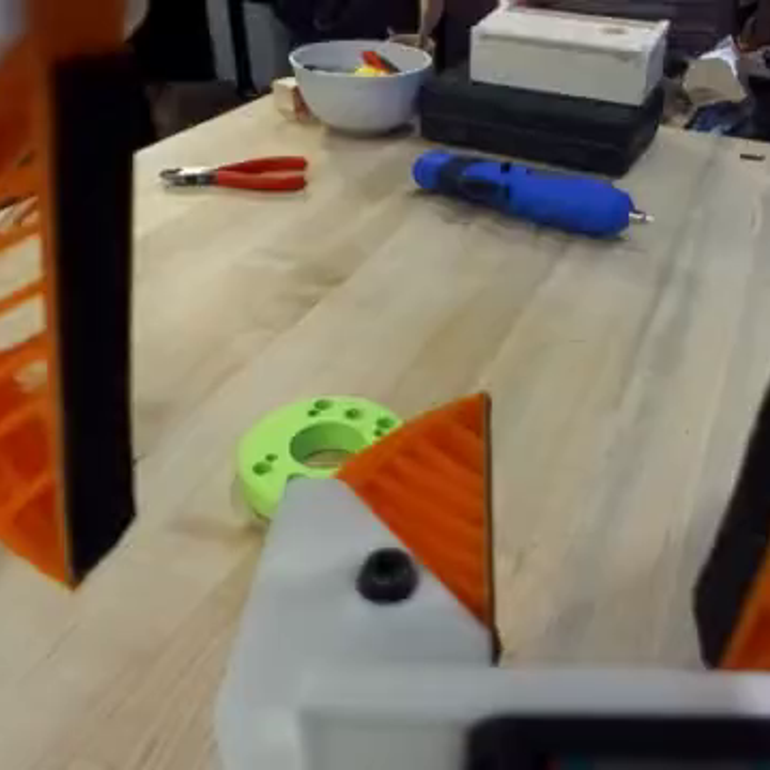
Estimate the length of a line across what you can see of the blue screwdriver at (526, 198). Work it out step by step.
Real span ≈ 4.5 cm
Opposite edges: (521, 219), (534, 167)
Span in pixels = √((534 − 521)² + (219 − 167)²) = 54 px
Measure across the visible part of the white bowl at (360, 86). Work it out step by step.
Real span ≈ 12.7 cm
Opposite edges: (298, 87), (420, 87)
Span in pixels = 420 − 298 = 122 px
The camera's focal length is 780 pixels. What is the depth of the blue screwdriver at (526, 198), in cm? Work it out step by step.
Depth = focal length × real span ÷ span in pixels = 780 × 4.5 ÷ 54 = 65.0 cm
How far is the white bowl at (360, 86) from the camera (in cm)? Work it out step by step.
Depth = focal length × real span ÷ span in pixels = 780 × 12.7 ÷ 122 = 81.2 cm
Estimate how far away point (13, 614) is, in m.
0.333
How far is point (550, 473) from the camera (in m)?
0.423
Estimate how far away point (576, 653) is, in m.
0.333
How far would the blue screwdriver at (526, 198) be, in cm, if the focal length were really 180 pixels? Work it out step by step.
Depth = focal length × real span ÷ span in pixels = 180 × 4.5 ÷ 54 = 15.0 cm
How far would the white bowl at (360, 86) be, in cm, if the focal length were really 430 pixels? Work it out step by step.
Depth = focal length × real span ÷ span in pixels = 430 × 12.7 ÷ 122 = 44.8 cm
